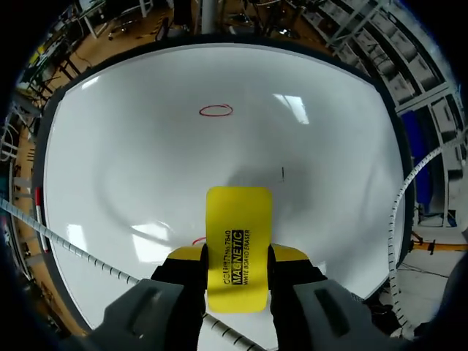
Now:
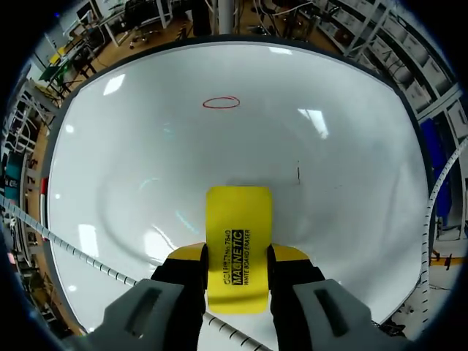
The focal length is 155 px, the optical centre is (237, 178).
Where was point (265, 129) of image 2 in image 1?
[256, 134]
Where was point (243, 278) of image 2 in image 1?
moved
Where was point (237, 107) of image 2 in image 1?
[230, 115]
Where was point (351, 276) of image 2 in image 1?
[331, 257]
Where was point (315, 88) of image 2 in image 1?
[301, 91]
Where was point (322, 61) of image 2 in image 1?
[310, 62]
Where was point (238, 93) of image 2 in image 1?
[231, 100]
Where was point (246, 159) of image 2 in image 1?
[239, 161]
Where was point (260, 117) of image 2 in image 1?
[251, 122]
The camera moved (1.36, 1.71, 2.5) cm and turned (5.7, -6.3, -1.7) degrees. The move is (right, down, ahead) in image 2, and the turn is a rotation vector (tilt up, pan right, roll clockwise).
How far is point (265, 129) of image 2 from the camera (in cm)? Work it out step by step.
Same point in image 1: (256, 134)
Lens distortion: small
Without the rotation = (256, 134) rotated by (-5.7, 6.3, 1.7) degrees = (274, 150)
Shift in y = 150 - 129 = 21 px
Pixels from centre = 150 - 178 = -28 px
Depth = (focal length × move down - pixels from centre × move ahead) / shift = (155 × 1.71 - (-28) × 2.5) / 21 = (265.05 - (-70)) / 21 = 335.05 / 21 = 16.0 cm
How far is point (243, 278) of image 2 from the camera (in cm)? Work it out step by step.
Same point in image 1: it moved, so can't triangulate
Depth ≈ 9.1 cm
